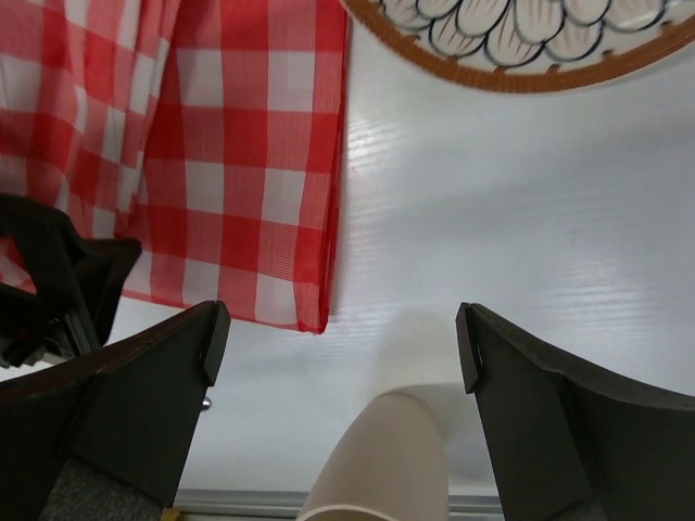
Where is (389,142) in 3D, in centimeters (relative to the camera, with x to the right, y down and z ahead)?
(1.8, -6.4, 23.6)

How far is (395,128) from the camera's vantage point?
0.763 ft

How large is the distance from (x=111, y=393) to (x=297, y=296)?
0.563 feet

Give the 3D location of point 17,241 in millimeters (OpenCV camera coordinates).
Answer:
(-140, -7, 173)

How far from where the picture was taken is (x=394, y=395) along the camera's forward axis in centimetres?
28.3

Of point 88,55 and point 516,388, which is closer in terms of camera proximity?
point 516,388

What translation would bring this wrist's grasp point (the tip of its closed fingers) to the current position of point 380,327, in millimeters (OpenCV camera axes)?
(21, 26, 124)

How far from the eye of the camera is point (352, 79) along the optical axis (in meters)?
0.230

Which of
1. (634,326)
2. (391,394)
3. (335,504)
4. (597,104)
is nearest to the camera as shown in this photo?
(335,504)

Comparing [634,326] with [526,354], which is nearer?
[526,354]

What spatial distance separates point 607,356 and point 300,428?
0.213m

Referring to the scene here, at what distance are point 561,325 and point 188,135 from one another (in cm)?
25.0

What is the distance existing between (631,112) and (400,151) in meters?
0.114

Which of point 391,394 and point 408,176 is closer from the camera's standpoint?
point 408,176

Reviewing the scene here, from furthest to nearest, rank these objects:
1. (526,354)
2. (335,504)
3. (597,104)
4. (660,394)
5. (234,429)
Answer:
(234,429)
(597,104)
(335,504)
(526,354)
(660,394)

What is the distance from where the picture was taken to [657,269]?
0.724 ft

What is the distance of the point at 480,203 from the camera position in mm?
234

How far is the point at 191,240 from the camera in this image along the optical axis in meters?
0.278

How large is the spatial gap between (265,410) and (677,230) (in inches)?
11.25

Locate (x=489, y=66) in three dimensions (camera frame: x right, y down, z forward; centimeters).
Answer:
(5.9, -8.5, 18.9)

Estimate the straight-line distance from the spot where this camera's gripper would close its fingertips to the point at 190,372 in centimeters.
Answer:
5.2

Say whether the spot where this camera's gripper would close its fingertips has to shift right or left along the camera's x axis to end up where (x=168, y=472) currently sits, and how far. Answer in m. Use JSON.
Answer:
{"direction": "left", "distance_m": 0.044}

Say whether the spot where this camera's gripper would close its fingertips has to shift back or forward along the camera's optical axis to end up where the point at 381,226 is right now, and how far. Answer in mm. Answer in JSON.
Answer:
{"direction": "forward", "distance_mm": 103}

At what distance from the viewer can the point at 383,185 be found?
0.244 metres

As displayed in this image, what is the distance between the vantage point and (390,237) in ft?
0.829

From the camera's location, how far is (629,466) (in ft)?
0.193

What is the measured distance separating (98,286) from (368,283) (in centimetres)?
15.4
